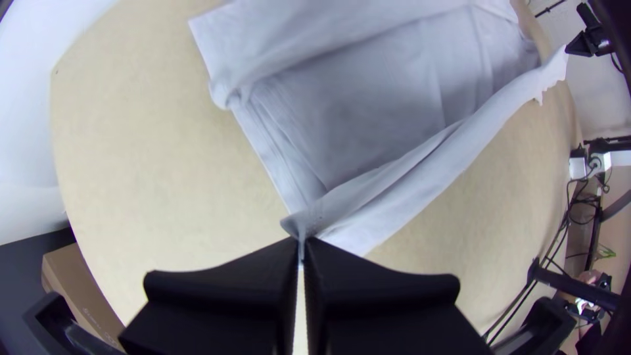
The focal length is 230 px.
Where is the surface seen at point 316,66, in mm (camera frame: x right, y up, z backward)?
(14, 107, -195)

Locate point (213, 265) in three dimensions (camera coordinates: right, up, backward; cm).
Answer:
(-8.2, -8.1, -19.1)

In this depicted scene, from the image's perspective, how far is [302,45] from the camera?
7.46 inches

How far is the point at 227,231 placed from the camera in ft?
0.632

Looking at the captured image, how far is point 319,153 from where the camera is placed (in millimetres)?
195

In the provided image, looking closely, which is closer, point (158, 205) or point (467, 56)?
point (158, 205)

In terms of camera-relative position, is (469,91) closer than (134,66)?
No

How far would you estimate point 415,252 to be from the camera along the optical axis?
207 millimetres

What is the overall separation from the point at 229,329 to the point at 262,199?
162 millimetres

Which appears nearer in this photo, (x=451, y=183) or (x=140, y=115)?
(x=140, y=115)

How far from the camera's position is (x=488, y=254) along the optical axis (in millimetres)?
217

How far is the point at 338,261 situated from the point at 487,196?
0.269m

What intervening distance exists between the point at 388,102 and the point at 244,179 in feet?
0.502

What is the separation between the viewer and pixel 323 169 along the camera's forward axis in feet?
0.640

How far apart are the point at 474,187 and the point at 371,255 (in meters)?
0.154

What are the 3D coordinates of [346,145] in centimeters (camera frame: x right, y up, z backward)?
(4.0, 3.0, -19.6)

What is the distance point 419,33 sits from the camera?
20.3cm

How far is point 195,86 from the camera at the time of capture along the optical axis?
0.189 metres

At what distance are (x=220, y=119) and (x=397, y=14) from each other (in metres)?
0.235

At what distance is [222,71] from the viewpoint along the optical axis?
190 mm

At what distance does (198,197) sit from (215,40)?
0.526ft
